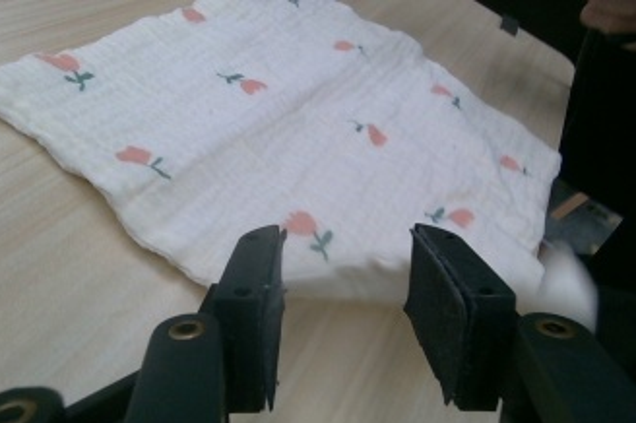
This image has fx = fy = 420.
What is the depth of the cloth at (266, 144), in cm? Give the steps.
Real span ≈ 32.9 cm
Edge pixels: (13, 126), (557, 165)
Span in the image = √((557 − 13)² + (165 − 126)²) = 545 px
Distance = focal length × real span ÷ span in the image = 420 × 32.9 ÷ 545 = 25.4 cm
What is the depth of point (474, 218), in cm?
23.1
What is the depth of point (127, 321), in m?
0.152
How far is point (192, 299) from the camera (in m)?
0.165
